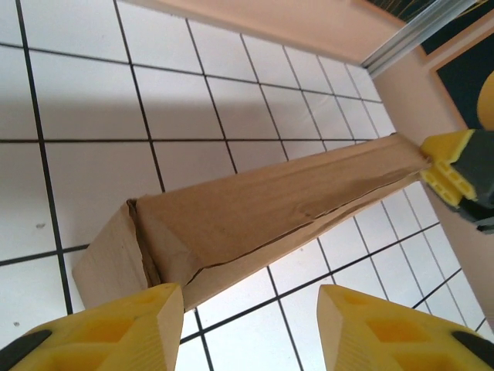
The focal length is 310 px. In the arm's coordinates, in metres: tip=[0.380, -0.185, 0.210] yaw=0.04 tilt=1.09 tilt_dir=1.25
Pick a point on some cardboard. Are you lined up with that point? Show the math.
Cardboard: at (204, 236)
Spot straight below the gripper: (103, 334)
Gap right in the image ≈ -0.006 m, after correcting for the viewing angle (in raw pixels, the point is right of the landing spot)
Gap up in the image ≈ 0.025 m
Image right, in the arm's axes = (cos(yaw), sin(yaw)) = (cos(0.04), sin(0.04)) = (0.999, 0.040)
Image up, in the arm's axes = (-sin(yaw), cos(yaw)) = (-0.040, 0.999)
Move = gap right × image right + gap up × image up = -0.006 × (0.999, 0.040) + 0.025 × (-0.040, 0.999) = (-0.007, 0.025) m
Goal = tip + move = (0.380, -0.185) + (-0.007, 0.025) = (0.373, -0.160) m
Length of the move = √((-0.007)² + 0.025²) = 0.026 m
Lined up (within 0.02 m)? 0.026 ≥ 0.02, so no
